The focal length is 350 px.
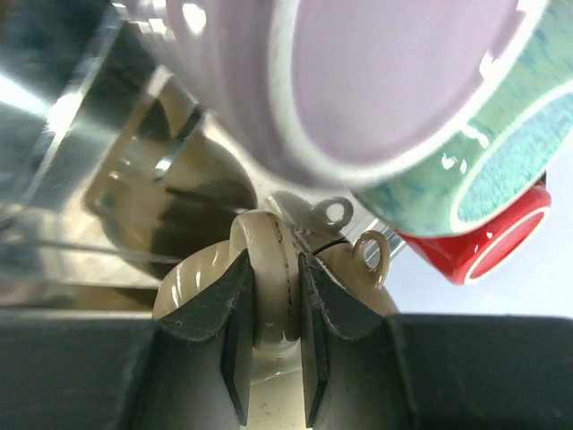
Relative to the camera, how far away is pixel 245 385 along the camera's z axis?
0.12 m

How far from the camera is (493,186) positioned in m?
0.15

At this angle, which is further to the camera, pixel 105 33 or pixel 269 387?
pixel 269 387

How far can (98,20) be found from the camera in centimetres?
11.0

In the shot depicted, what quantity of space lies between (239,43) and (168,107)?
0.330ft

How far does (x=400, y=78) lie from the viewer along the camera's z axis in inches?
2.73

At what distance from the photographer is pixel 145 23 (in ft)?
0.39

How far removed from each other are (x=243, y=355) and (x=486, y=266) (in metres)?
0.19

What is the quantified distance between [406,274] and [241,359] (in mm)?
309

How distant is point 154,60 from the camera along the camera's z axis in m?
0.13

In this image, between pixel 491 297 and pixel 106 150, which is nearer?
pixel 106 150

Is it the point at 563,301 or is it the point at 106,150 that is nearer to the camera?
the point at 106,150

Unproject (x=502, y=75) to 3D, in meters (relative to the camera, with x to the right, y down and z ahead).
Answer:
(0.055, -0.035, 0.087)

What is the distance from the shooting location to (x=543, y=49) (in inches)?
4.27

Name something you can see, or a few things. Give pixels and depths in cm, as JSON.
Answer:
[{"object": "red mug", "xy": [488, 246], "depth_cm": 20.3}, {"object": "teal mug", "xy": [430, 193], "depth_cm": 12.8}, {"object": "lavender mug", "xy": [385, 81], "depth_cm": 6.7}]

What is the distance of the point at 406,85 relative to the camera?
7.2 cm

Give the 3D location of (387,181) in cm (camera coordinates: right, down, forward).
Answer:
(3.9, -1.2, 13.3)

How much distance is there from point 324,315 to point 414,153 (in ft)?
0.15
